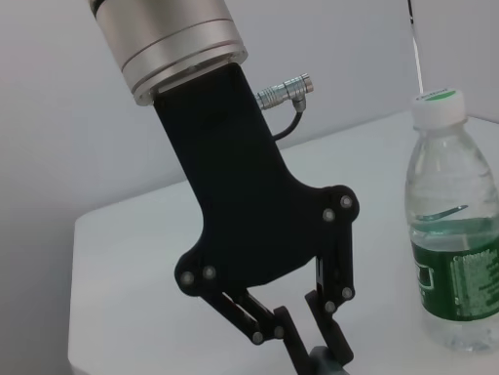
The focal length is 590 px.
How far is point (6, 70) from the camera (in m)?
0.81
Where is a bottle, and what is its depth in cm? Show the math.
Position in the image: (453, 246)
Edge pixels: (438, 91), (470, 350)
Size in the image = √((470 − 438)² + (350 − 91)²) = 261 px
True size ≈ 18.0 cm
Depth = focal length × true size ÷ size in the image = 590 × 18.0 ÷ 261 = 40.7 cm
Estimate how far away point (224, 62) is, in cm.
26.5
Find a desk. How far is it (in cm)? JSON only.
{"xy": [163, 285], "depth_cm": 61.0}
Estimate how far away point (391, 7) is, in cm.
93.1
